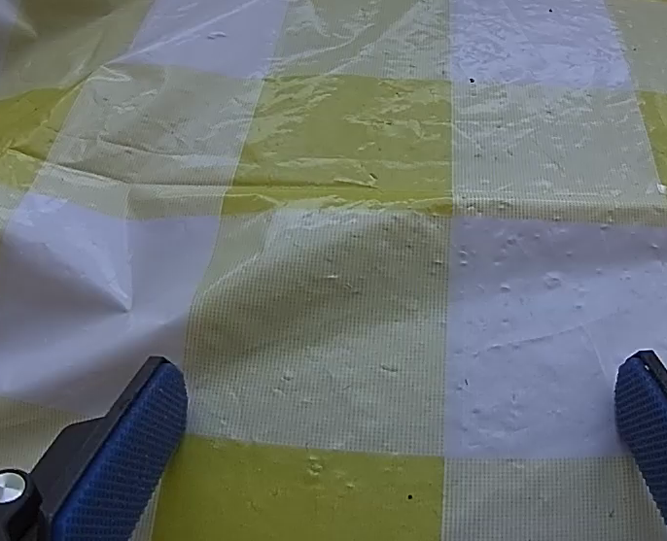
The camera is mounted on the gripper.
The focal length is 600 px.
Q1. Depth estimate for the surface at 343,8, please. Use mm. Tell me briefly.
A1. Along the camera's viewing axis, the surface at 343,8 is 193 millimetres out.

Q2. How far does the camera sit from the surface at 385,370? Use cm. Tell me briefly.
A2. In this image, the depth of the surface at 385,370 is roughly 12.6 centimetres.

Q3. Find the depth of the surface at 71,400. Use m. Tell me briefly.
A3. From the lens, the surface at 71,400 is about 0.125 metres away.

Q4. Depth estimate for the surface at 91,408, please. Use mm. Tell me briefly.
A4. Seen from the camera, the surface at 91,408 lies at a depth of 124 millimetres.

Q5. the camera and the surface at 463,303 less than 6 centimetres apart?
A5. No

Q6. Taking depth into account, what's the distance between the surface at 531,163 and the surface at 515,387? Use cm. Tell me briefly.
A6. The real-world distance between the surface at 531,163 and the surface at 515,387 is approximately 6.2 centimetres.

